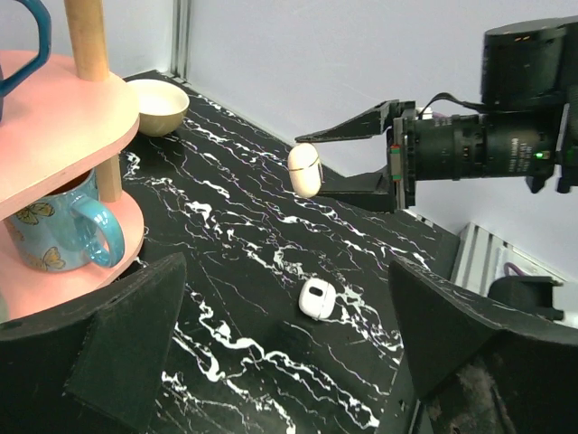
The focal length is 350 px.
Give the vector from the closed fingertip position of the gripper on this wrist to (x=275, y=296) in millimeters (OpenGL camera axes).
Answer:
(-18, -80, -313)

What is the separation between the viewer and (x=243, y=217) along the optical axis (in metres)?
0.543

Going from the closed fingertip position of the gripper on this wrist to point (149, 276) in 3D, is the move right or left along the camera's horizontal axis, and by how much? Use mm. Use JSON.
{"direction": "left", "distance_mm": 44}

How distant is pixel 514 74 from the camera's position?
0.854 feet

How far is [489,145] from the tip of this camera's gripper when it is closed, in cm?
22.9

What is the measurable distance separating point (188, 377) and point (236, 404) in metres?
0.057

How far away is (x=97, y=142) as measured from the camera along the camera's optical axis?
28.9cm

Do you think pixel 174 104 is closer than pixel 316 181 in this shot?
No

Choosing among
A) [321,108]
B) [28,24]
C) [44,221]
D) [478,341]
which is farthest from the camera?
[321,108]

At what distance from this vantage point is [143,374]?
4.25 inches

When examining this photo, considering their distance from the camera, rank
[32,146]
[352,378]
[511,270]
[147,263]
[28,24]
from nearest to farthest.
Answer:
[32,146] < [352,378] < [147,263] < [28,24] < [511,270]

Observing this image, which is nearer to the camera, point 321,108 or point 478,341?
point 478,341

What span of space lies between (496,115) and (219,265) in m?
0.355

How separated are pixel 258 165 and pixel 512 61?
44.2 cm

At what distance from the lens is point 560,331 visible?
7.4 cm

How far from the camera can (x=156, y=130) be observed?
59.6cm

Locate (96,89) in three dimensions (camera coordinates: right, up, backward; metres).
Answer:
(-0.188, 0.126, -0.337)

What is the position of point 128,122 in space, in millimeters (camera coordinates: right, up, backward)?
(-146, 89, -317)

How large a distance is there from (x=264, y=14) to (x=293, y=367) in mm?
627

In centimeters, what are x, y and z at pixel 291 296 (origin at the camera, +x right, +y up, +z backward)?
(0.1, -10.1, -46.9)

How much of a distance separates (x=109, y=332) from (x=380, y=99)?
65.0 centimetres

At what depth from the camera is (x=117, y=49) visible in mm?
683

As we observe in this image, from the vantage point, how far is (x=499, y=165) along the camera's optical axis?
291 mm

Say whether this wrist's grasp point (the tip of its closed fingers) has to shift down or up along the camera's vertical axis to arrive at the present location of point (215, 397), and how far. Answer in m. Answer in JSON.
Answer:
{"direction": "down", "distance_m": 0.163}

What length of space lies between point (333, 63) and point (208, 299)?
0.485m

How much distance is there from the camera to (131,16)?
2.185 feet

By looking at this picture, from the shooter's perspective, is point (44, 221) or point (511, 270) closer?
point (44, 221)
